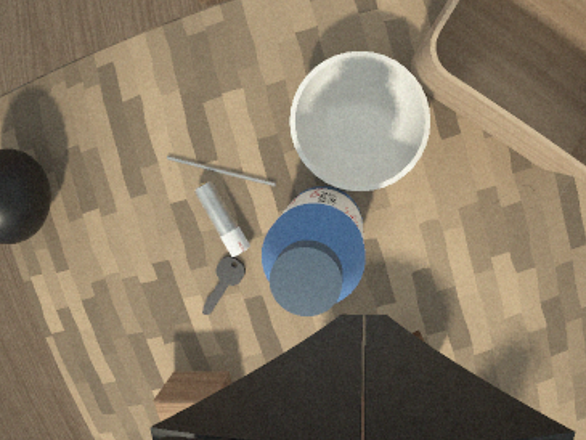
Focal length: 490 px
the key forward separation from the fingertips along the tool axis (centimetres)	18.1
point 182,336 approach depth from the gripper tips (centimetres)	18.3
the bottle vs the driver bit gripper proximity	bottle
